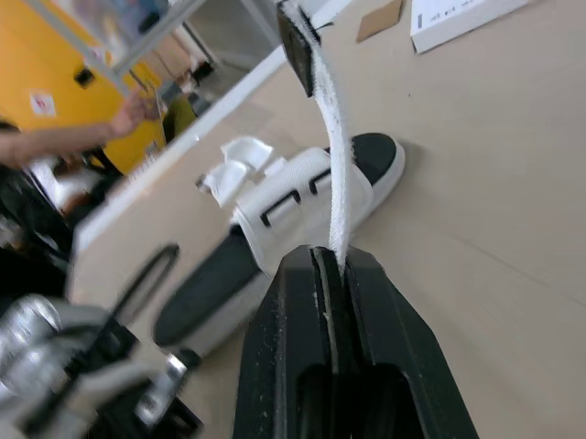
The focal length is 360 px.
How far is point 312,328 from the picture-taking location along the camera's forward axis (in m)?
0.062

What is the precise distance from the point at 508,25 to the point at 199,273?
0.375 m

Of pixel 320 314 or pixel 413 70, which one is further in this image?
pixel 413 70

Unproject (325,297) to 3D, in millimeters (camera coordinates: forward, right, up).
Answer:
(69, 6, -14)

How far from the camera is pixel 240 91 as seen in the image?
76.0 centimetres

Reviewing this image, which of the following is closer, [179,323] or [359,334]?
[359,334]

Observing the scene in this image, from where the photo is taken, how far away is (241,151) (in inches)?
14.86

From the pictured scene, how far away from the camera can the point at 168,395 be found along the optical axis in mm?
194

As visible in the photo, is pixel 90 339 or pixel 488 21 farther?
pixel 488 21

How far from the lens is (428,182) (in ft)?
0.921

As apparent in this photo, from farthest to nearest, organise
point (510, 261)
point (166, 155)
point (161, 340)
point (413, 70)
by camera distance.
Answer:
point (166, 155), point (413, 70), point (161, 340), point (510, 261)

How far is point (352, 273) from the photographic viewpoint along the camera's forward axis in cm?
7.4

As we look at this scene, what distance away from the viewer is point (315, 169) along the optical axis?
26.9cm

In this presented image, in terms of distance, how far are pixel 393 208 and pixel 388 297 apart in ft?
0.743

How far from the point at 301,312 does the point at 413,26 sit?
17.45 inches

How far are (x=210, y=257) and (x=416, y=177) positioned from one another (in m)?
0.188

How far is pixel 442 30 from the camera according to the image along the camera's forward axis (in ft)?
1.260

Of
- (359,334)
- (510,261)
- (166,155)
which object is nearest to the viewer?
(359,334)

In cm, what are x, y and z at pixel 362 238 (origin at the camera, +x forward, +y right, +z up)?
(28.4, 5.3, -1.3)

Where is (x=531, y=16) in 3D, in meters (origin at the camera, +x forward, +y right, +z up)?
(0.332, 0.221, 0.192)

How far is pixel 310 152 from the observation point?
0.936 feet

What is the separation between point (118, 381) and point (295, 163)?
18.6 cm

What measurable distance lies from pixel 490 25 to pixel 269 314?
0.419 m
